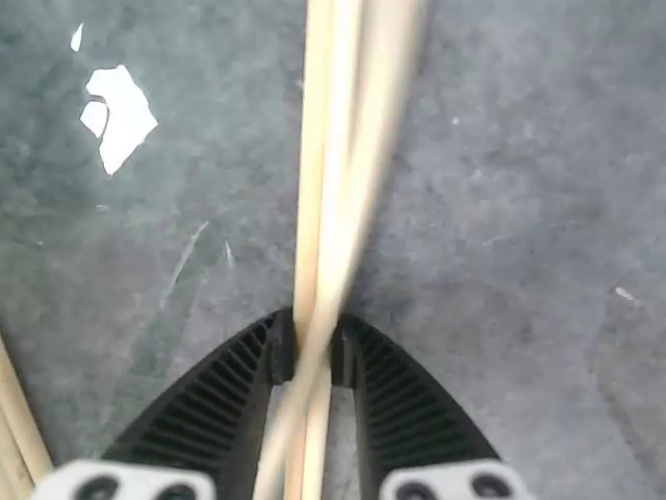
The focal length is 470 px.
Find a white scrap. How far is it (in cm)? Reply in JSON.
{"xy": [120, 116], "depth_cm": 9.7}
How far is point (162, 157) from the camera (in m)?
0.100
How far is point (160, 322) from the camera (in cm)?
11.5
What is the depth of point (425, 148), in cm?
10.0
